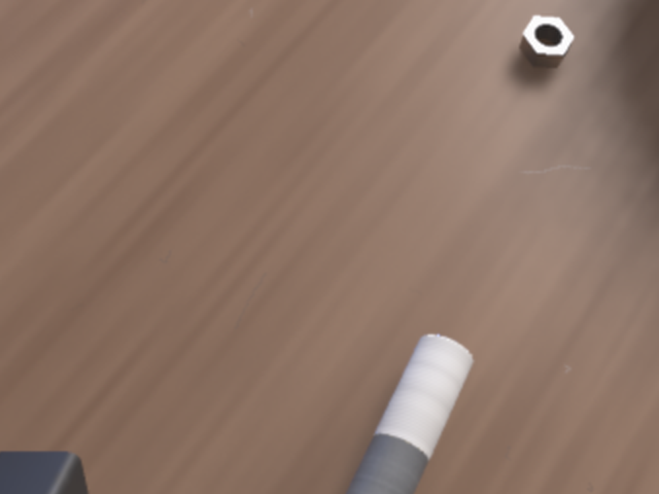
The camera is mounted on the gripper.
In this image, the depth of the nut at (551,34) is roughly 22.1 cm.
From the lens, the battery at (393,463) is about 16.6 cm away.
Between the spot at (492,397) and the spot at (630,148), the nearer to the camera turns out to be the spot at (492,397).
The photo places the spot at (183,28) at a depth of 21.9 cm.
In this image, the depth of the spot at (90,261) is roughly 19.3 cm.
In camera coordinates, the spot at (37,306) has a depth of 18.9 cm.
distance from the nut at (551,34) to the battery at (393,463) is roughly 10.6 cm
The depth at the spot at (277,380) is 18.4 cm.
